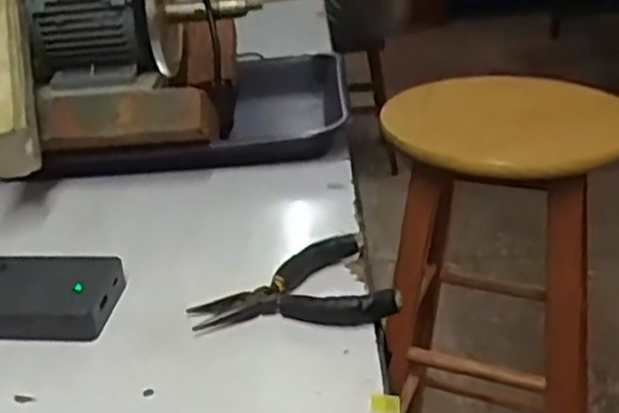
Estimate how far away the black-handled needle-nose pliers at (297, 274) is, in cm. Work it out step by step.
Edge pixels: (191, 328), (397, 291)
True size across the line of sight ≈ 13.6 cm
Apparent size = √((397 - 191)² + (328 - 291)²) = 209 px
Focal length ≈ 710 px
Distance = focal length · true size / apparent size = 710 · 13.6 / 209 = 46.2 cm
